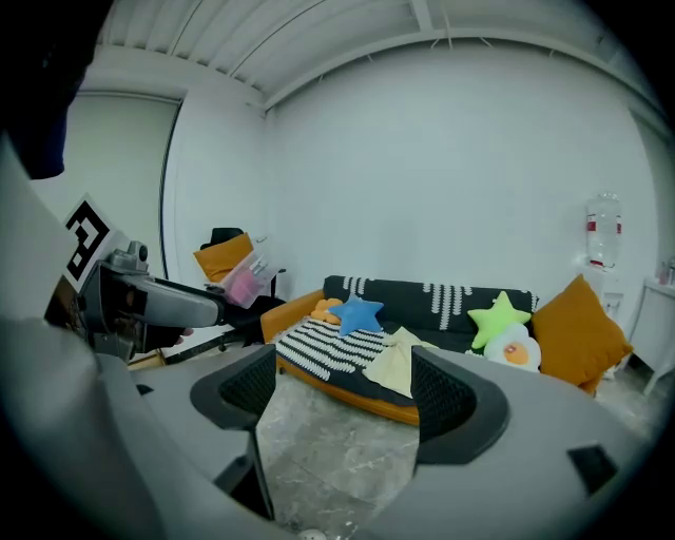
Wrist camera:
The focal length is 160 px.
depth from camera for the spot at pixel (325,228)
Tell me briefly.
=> The depth of the spot at pixel (325,228) is 52.5 inches.
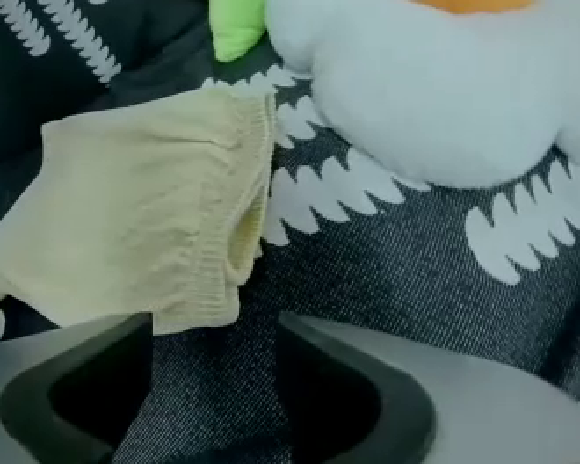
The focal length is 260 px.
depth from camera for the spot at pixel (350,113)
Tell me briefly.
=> The depth of the spot at pixel (350,113) is 6.4 inches.
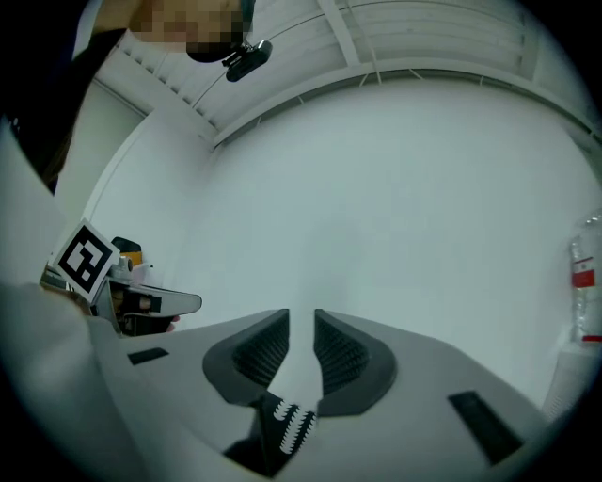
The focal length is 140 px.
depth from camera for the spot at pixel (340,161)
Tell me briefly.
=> The depth of the spot at pixel (340,161) is 24.3 inches.
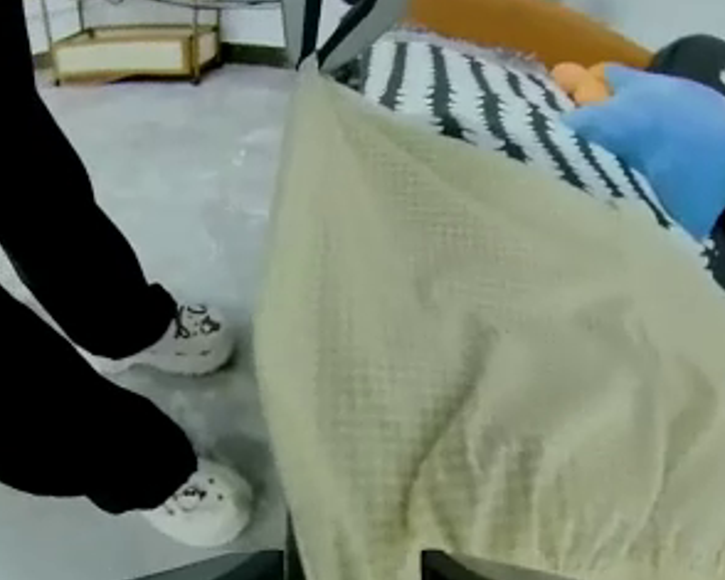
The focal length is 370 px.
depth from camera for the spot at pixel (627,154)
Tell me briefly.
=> The depth of the spot at pixel (627,154) is 18.0 inches.
